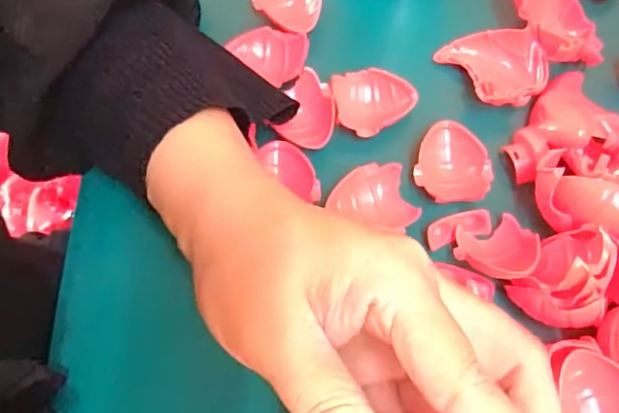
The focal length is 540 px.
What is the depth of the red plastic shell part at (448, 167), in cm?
29.1
